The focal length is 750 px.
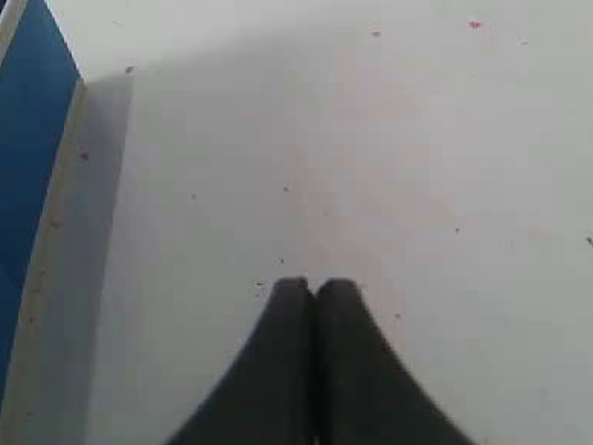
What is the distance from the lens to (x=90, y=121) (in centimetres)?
48.1

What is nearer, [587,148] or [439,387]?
[439,387]

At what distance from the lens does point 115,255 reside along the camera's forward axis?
0.376m

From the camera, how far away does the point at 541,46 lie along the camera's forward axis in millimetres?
411

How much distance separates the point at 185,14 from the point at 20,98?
0.201 meters

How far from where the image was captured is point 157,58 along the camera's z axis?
20.62 inches

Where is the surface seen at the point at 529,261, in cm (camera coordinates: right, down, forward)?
(9.3, 1.5, 30.4)

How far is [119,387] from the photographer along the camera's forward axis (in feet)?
1.036

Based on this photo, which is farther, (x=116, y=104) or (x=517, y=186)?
(x=116, y=104)

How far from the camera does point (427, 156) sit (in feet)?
1.208

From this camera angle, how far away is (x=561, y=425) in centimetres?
25.3

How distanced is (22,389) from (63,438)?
0.126ft

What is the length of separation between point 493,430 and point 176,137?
0.840 ft

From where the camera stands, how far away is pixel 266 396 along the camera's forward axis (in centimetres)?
8.5

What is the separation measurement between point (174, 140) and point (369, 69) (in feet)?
0.405

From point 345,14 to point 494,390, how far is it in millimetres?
312

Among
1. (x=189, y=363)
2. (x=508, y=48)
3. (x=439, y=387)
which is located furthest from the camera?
(x=508, y=48)

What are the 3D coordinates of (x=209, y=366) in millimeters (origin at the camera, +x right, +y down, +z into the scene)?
(-35, 57, 310)

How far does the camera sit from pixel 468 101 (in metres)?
0.391

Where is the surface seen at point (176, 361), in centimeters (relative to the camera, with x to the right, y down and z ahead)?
(-4.9, 5.6, 31.7)

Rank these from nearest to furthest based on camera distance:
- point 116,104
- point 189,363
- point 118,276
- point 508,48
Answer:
point 189,363 < point 118,276 < point 508,48 < point 116,104

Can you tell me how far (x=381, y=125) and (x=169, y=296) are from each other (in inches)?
5.58

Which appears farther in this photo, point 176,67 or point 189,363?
point 176,67
